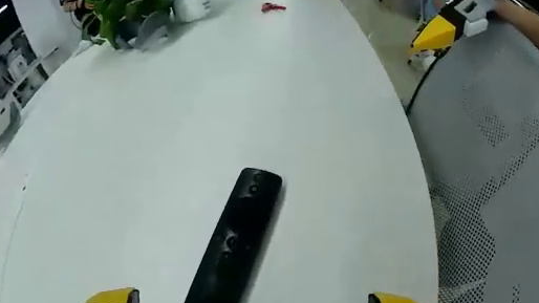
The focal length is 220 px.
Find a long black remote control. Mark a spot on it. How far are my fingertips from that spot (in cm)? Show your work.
Where the fingertips would meet: at (251, 270), depth ≈ 12.4 cm
Long black remote control: at (224, 271), depth ≈ 14.7 cm
Forward = object depth - fingertip depth = 14.7 - 12.4 = 2.3 cm
Right of the fingertips ≈ -1.9 cm
Down from the fingertips ≈ 1.0 cm
Total distance = sqrt(forward^2 + right^2 + down^2) = sqrt(2.3^2 + (-1.9)^2 + 1.0^2) = 3.1 cm
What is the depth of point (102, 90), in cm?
33.1
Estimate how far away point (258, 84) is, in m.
0.273
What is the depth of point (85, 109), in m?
0.307
